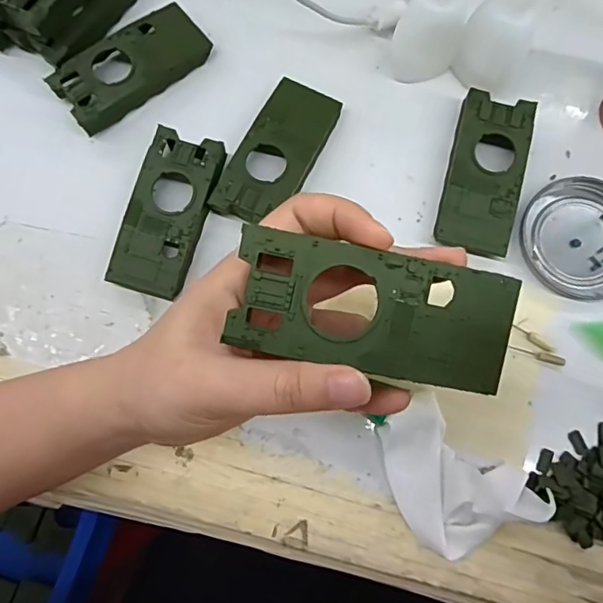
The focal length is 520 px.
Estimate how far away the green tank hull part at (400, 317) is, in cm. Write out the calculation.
Edge pixels: (246, 286), (508, 340)
Physical size ≈ 9.9 cm
Size in pixels = √((508 − 246)² + (340 − 286)²) = 268 px
Depth = focal length × physical size ÷ size in pixels = 520 × 9.9 ÷ 268 = 19.2 cm
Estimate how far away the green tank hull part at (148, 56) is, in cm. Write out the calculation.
Edge pixels: (71, 113), (198, 27)
Physical size ≈ 10.4 cm
Size in pixels = √((198 − 71)² + (113 − 27)²) = 153 px
Depth = focal length × physical size ÷ size in pixels = 520 × 10.4 ÷ 153 = 35.3 cm
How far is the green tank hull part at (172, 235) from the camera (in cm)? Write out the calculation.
Edge pixels: (205, 139), (153, 296)
Physical size ≈ 10.5 cm
Size in pixels = √((205 − 153)² + (296 − 139)²) = 165 px
Depth = focal length × physical size ÷ size in pixels = 520 × 10.5 ÷ 165 = 33.1 cm
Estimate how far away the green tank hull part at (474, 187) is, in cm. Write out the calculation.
Edge pixels: (501, 103), (467, 252)
Physical size ≈ 9.9 cm
Size in pixels = √((501 − 467)² + (252 − 103)²) = 153 px
Depth = focal length × physical size ÷ size in pixels = 520 × 9.9 ÷ 153 = 33.6 cm
